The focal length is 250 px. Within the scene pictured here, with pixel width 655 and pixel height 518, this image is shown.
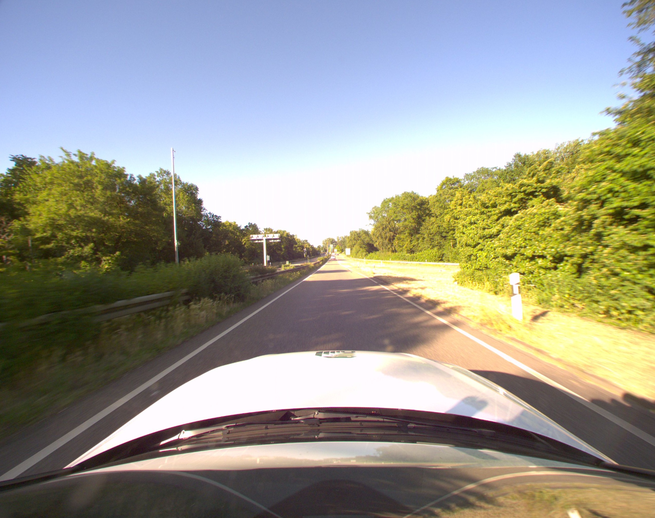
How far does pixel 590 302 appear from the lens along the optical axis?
6.53 m

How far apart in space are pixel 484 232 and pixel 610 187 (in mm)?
7738

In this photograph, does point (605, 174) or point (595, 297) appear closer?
point (605, 174)

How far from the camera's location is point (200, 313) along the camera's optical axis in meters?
6.10

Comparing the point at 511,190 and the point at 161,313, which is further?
the point at 511,190

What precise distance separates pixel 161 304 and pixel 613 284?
10641 mm

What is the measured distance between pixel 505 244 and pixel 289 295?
32.1ft

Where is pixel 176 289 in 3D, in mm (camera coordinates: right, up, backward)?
(-3859, -774, -6072)

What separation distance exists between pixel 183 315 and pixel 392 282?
11526 mm

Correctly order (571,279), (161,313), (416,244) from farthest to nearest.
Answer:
1. (416,244)
2. (571,279)
3. (161,313)

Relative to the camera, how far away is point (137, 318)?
5.26 metres

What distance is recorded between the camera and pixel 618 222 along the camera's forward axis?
24.2 ft

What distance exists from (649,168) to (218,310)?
33.9ft

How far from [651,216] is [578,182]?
151 centimetres

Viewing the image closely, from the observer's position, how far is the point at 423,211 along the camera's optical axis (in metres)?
74.3

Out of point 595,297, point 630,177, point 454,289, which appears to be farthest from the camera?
point 454,289

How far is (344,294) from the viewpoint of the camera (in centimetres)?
1067

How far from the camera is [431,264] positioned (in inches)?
1867

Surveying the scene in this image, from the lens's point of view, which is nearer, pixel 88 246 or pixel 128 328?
pixel 128 328

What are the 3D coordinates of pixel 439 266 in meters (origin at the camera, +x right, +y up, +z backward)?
(20.04, -1.70, -45.70)

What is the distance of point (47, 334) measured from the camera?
3.31 m

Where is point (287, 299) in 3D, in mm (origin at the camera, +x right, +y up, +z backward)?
(-1720, -1602, -9481)

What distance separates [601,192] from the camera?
5.87 meters
